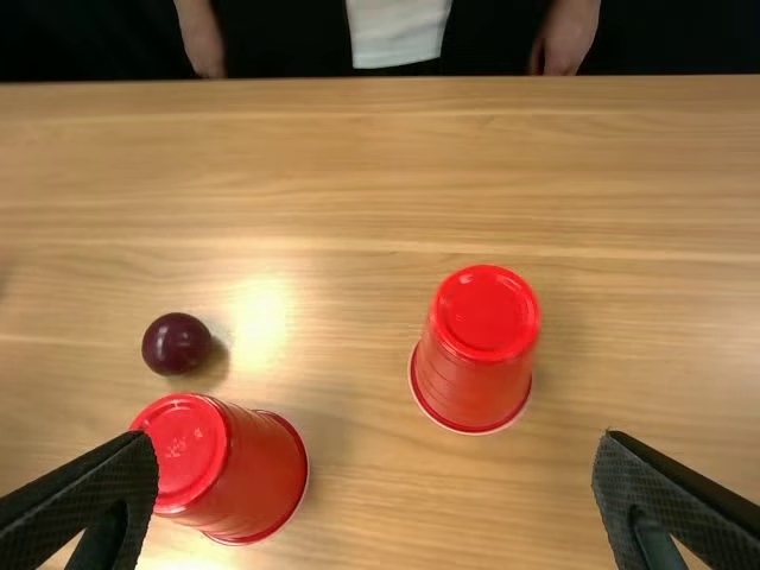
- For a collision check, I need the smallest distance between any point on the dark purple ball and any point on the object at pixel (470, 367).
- 16.0 cm.
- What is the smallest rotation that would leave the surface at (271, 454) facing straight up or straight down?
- 83°.
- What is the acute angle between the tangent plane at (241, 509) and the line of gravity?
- 8°.
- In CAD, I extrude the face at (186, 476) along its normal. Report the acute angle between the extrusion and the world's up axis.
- 4°.
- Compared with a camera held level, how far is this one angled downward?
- 61°.
